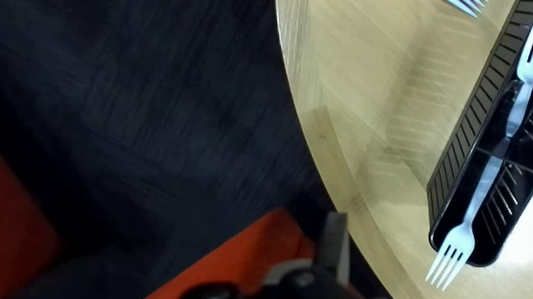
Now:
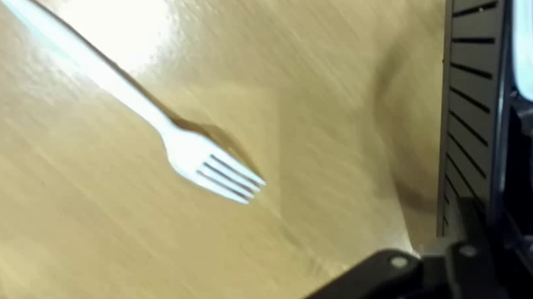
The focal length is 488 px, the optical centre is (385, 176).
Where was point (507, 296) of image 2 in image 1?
on the gripper
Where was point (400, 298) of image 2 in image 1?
on the gripper
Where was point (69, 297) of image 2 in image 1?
[364, 101]
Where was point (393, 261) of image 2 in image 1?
on the gripper
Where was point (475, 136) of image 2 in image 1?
moved
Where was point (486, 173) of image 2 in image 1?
moved
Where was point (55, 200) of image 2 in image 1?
[358, 32]
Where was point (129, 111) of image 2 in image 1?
out of view
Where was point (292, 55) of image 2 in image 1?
out of view
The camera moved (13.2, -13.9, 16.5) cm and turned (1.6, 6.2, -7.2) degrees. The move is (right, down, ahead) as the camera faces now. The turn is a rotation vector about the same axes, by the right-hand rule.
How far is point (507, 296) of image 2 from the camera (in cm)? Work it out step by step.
Same point in image 1: it moves with the camera, so can't triangulate
Estimated depth: about 10.1 cm
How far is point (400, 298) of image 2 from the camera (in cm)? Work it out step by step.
Same point in image 1: it moves with the camera, so can't triangulate
Estimated depth: about 11.5 cm
